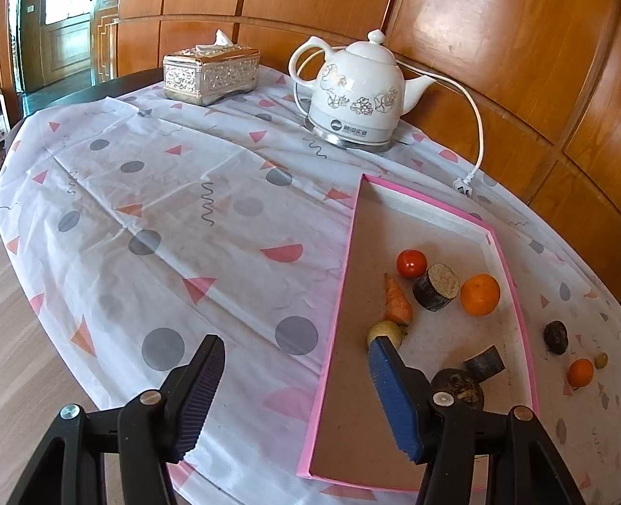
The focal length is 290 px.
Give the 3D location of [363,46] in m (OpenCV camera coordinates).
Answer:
(0.084, -0.310, 0.354)

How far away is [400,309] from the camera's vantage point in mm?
207

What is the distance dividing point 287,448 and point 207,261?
151mm

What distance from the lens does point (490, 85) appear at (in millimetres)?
375

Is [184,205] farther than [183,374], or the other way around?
[184,205]

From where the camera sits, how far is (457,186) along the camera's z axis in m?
0.401

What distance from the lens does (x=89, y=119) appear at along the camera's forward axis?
365 mm

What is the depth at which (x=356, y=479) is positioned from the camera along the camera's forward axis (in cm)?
13.4

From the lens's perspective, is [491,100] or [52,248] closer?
[52,248]

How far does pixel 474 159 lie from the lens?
467 millimetres

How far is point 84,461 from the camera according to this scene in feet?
0.137

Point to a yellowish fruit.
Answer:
[386, 332]

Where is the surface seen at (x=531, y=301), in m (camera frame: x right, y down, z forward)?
(0.295, 0.061, 0.301)

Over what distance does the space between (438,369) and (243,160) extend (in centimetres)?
30.2

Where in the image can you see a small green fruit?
[601, 360]

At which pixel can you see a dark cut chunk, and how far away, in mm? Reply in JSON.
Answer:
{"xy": [436, 286], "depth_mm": 224}

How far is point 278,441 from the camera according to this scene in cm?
14.6

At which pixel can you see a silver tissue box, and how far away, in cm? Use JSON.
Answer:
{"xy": [211, 71], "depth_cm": 41.5}

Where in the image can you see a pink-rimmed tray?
[341,313]

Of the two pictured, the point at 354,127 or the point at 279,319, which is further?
the point at 354,127

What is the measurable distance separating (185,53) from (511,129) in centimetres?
59.5

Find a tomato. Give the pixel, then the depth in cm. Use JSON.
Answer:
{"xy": [410, 264], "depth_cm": 24.3}

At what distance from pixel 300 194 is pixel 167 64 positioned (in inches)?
15.47
